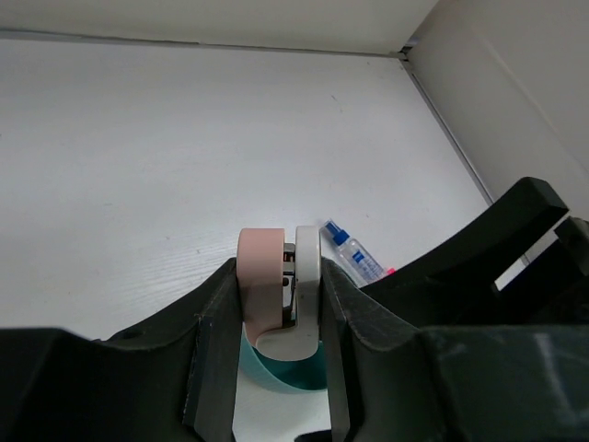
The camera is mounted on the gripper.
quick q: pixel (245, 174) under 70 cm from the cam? yes
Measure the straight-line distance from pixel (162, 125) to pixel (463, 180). 60.5 cm
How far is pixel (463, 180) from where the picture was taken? 76.6 cm
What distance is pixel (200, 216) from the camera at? 48.4 cm
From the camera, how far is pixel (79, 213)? 42.4 cm
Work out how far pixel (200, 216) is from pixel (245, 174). 10.3 cm
